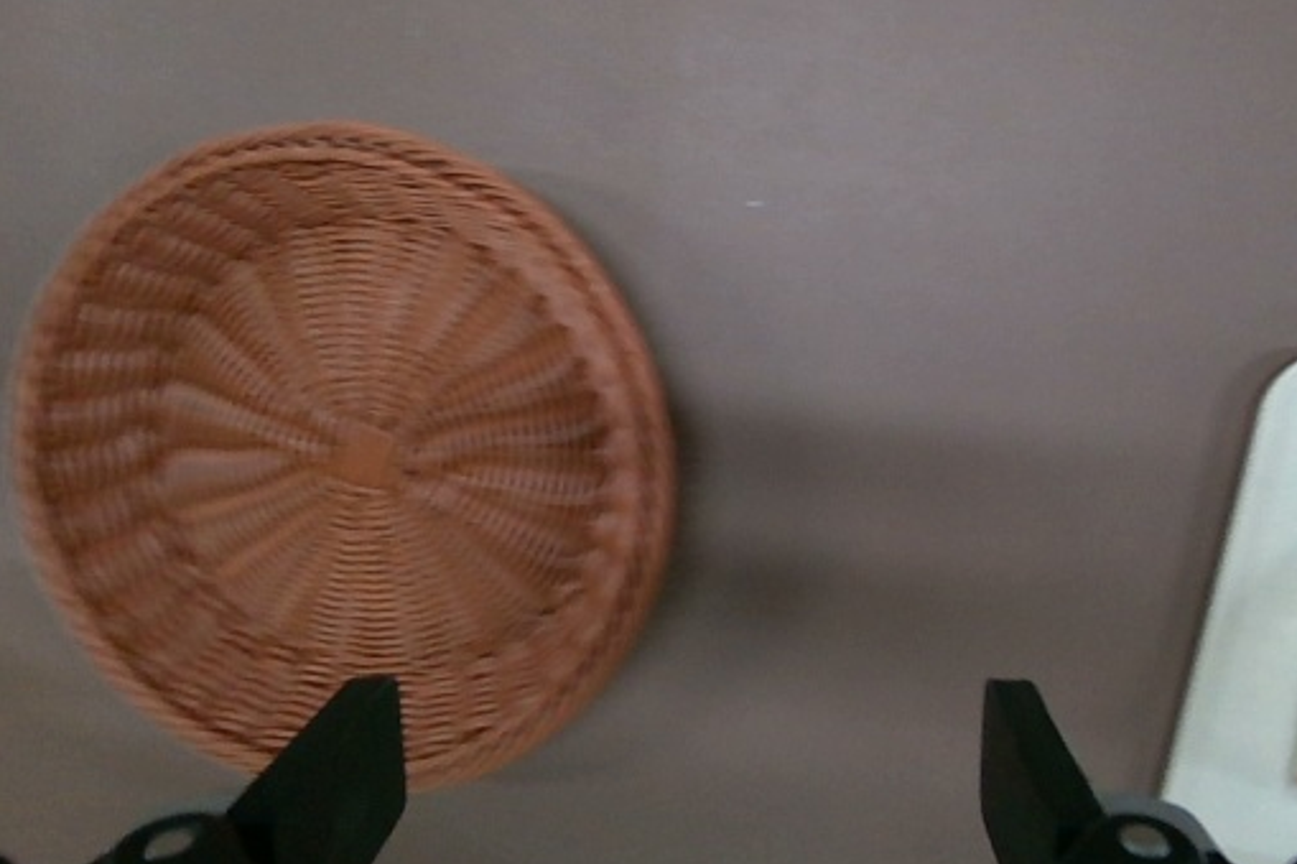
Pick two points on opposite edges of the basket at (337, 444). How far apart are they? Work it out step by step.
True size: about 29.0 cm
Edges: (15, 423), (675, 483)
Size in pixels = sqrt((675 - 15)^2 + (483 - 423)^2) = 663 px
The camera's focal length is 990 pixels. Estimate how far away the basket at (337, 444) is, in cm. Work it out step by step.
Distance from the camera = focal length * true size / size in pixels = 990 * 29.0 / 663 = 43.3 cm
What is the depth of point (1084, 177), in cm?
43.9
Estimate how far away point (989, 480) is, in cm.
45.8
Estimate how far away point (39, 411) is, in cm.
42.9
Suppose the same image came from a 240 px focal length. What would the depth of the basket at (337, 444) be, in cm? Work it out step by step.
Distance from the camera = focal length * true size / size in pixels = 240 * 29.0 / 663 = 10.5 cm
